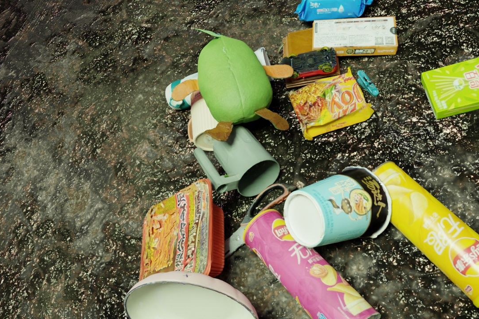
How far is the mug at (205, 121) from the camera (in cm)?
80.2
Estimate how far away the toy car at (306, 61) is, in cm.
75.9
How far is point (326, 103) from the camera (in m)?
0.71
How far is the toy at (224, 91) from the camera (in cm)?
73.3
